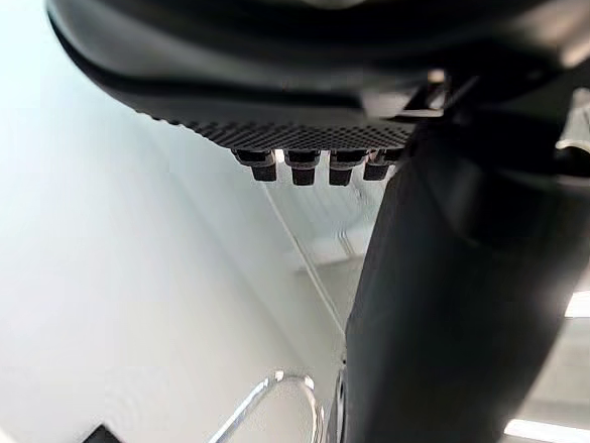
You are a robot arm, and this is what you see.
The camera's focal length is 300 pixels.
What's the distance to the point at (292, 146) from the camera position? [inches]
3.2
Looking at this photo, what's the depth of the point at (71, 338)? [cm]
110.0
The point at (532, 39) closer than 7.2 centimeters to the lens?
yes
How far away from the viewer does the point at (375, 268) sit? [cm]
5.9
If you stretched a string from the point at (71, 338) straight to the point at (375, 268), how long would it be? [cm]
137.9
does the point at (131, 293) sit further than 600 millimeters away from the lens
yes
